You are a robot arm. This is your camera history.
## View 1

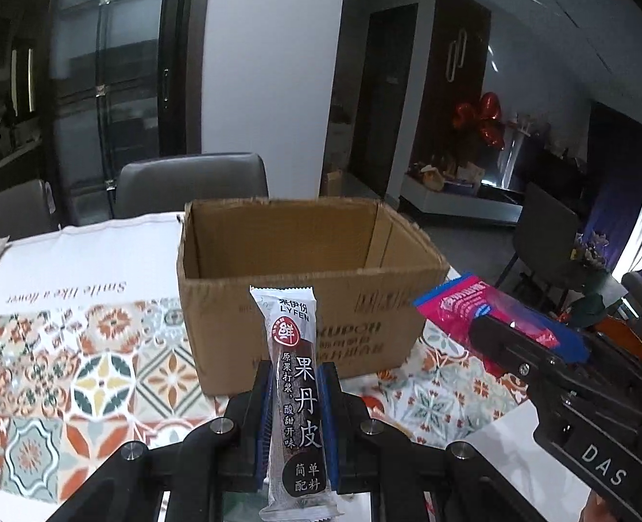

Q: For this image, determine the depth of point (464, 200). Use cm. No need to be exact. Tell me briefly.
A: Depth: 236 cm.
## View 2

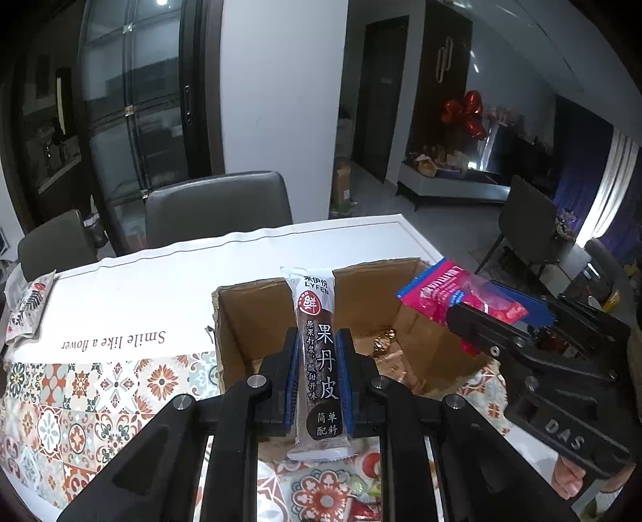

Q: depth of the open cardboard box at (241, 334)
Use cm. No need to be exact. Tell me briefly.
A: Maybe 26 cm.
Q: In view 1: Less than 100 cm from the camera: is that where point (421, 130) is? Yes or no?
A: no
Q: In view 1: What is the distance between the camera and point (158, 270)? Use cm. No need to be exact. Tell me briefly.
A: Looks like 43 cm.
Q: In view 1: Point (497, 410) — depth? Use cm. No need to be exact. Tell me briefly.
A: It's roughly 30 cm from the lens.
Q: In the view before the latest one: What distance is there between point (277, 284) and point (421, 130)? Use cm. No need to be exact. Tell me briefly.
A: About 258 cm.
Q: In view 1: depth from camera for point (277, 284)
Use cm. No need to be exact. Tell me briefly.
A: It's 20 cm away.
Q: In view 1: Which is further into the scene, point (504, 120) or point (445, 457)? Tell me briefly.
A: Point (504, 120) is further.
